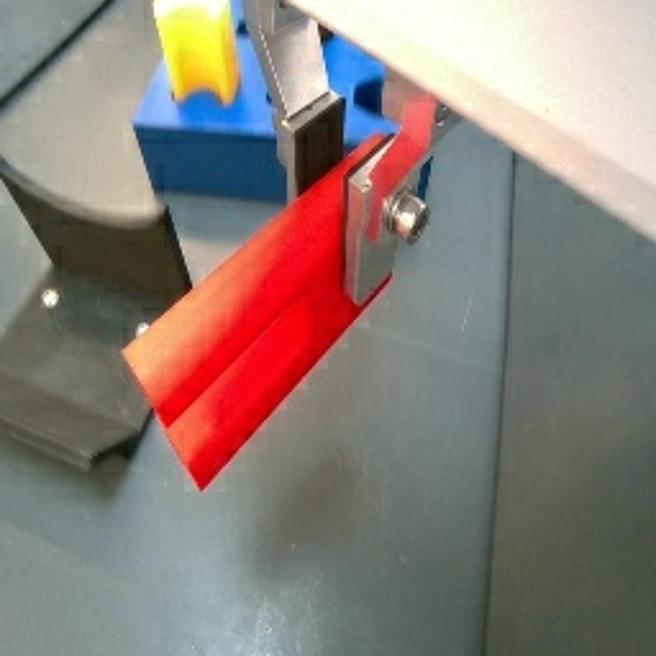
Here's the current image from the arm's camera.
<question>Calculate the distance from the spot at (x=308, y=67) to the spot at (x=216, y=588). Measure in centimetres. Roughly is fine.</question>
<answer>roughly 19 cm</answer>
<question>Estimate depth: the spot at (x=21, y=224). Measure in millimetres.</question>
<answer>It's roughly 325 mm from the lens.</answer>
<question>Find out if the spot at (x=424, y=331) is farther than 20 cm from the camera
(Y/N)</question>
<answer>Y</answer>
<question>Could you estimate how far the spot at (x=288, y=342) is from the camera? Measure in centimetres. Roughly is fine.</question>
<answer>Its depth is about 13 cm.</answer>
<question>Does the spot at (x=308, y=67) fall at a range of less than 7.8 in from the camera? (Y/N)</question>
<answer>Y</answer>
